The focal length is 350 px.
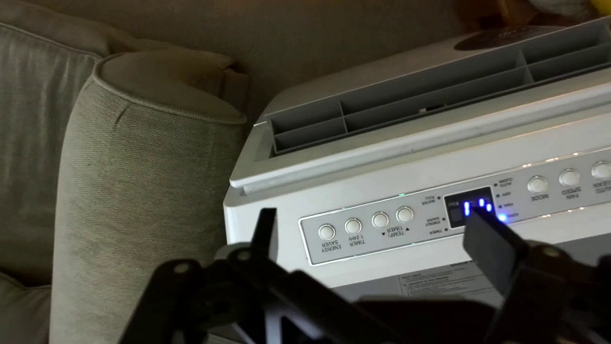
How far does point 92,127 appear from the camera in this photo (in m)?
0.467

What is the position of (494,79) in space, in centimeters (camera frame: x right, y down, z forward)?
(18.7, -9.5, 35.0)

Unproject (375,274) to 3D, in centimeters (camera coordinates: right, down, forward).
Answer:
(6.7, 9.7, 34.2)

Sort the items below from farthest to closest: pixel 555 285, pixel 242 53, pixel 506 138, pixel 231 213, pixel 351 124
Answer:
pixel 242 53, pixel 351 124, pixel 231 213, pixel 506 138, pixel 555 285

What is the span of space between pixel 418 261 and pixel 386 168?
3.72 inches

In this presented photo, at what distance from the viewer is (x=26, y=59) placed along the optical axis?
70.8 centimetres

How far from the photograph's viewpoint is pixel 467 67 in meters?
0.356

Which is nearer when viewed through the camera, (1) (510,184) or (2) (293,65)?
(1) (510,184)

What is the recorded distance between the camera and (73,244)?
525 mm

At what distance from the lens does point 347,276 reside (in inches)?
13.69

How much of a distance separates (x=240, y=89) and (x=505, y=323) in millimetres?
1063

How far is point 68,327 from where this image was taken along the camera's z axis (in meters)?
0.583

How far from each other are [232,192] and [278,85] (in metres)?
0.826

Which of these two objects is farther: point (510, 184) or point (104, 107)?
point (104, 107)

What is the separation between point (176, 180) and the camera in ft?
1.570

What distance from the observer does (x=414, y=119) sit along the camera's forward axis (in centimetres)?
35.9

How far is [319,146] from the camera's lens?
355 millimetres

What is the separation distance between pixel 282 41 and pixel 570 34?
2.872 ft

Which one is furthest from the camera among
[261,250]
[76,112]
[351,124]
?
[76,112]

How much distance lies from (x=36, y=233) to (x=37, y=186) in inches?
4.86

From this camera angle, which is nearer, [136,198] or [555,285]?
[555,285]

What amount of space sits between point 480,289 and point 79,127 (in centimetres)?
54.4

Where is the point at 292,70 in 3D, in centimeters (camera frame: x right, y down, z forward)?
(-4.6, -33.3, 112.3)
